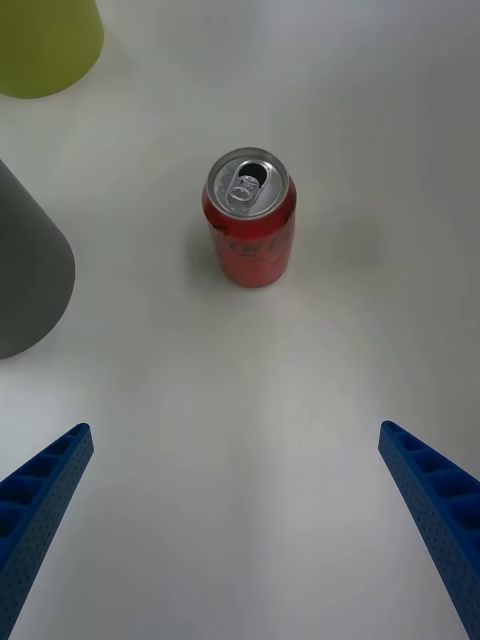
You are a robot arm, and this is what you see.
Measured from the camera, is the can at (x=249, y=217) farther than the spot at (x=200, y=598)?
No

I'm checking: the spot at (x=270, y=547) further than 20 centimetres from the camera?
Yes

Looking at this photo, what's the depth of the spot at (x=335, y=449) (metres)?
0.33 metres

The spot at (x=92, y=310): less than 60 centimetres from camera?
Yes

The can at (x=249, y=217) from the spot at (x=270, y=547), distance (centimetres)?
25 centimetres

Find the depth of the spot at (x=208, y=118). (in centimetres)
43 centimetres

